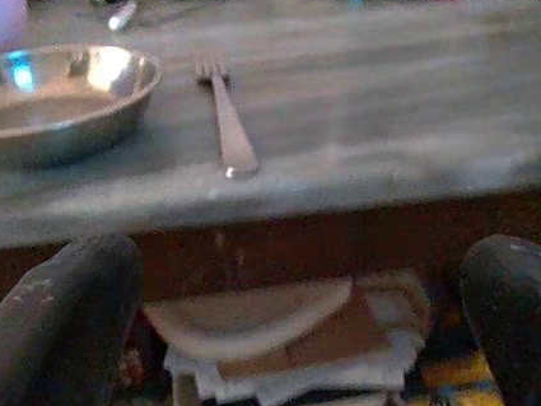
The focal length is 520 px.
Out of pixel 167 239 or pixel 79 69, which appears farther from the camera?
pixel 79 69

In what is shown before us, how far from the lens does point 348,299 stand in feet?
2.725

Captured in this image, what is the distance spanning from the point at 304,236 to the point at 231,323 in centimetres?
47.9

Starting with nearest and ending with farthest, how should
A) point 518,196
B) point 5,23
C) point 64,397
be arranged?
point 64,397
point 518,196
point 5,23

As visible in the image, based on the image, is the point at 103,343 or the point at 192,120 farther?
the point at 192,120

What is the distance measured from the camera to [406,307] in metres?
0.826

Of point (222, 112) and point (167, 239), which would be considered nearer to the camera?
point (167, 239)

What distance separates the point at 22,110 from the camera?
31.6 centimetres

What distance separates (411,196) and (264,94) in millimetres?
128

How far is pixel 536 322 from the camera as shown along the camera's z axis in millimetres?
75

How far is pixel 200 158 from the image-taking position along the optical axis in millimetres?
279

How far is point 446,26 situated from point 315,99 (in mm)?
223

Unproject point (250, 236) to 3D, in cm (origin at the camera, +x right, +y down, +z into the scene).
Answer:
(-1.0, 1.7, 26.6)

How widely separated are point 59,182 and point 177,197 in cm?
6.1

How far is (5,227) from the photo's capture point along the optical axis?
0.775 ft

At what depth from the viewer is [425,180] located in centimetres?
27.5

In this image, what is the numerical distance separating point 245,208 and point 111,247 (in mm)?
168

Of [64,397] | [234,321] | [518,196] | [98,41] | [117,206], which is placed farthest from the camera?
[234,321]

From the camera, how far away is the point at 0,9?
343 mm

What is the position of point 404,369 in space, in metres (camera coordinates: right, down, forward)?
(0.194, 0.243, 0.741)

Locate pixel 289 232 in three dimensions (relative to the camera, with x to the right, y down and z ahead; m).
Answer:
(0.010, 0.016, 0.270)

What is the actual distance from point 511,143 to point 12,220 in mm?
264

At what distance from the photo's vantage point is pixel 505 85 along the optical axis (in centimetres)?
37.0
